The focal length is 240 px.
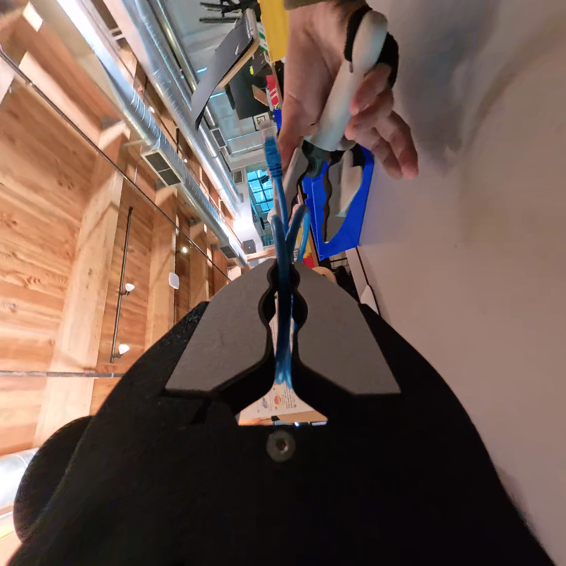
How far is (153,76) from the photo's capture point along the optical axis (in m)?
4.553

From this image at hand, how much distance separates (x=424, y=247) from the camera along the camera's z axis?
0.278 m

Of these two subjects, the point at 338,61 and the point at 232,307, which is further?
the point at 338,61

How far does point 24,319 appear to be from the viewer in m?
2.171

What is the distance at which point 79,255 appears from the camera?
276.4cm

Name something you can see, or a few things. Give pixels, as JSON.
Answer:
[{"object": "bundled blue network cable", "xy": [282, 233]}]

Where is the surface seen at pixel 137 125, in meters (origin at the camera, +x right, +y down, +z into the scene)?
(-1.987, -2.152, 3.237)

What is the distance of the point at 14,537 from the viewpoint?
1427mm

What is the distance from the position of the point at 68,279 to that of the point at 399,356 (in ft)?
11.642

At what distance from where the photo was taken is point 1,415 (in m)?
1.889

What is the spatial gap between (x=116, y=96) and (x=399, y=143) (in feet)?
13.376

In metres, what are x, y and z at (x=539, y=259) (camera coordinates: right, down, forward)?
(0.156, -0.014, 0.145)

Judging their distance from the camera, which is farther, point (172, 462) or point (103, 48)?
point (103, 48)

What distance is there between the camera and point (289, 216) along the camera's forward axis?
23.5 centimetres

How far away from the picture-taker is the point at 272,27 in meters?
0.567

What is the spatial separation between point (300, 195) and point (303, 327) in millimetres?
2384

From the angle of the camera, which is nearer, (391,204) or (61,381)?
(391,204)
